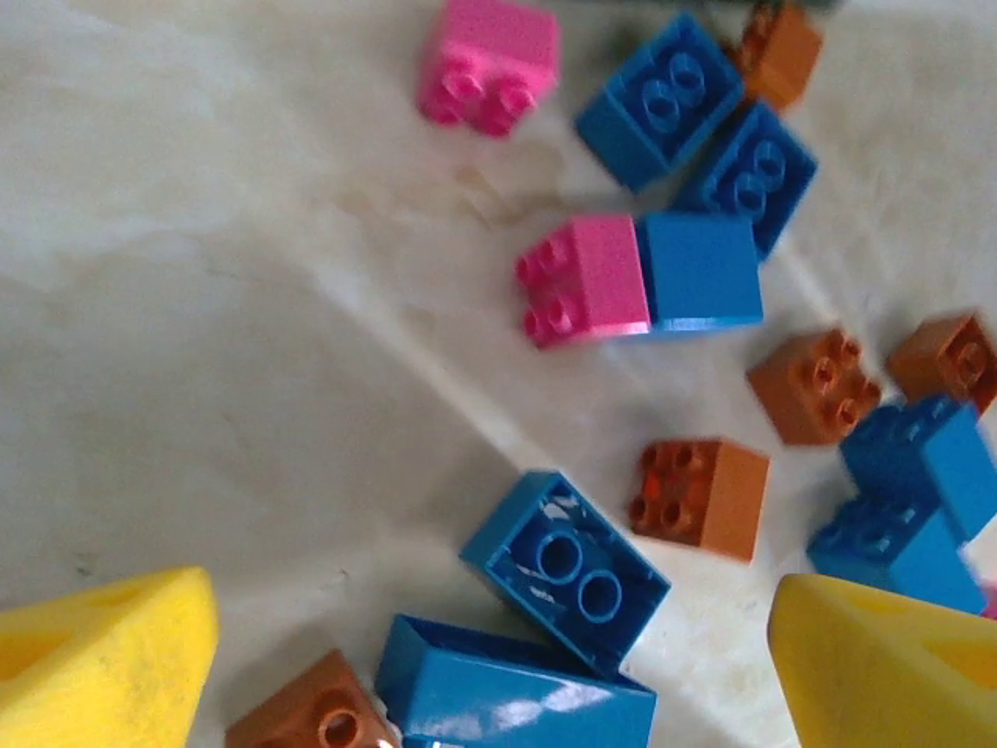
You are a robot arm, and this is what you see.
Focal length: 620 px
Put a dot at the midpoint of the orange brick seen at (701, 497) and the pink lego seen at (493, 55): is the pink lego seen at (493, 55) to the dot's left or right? left
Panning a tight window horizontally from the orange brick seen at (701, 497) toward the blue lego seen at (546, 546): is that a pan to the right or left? left
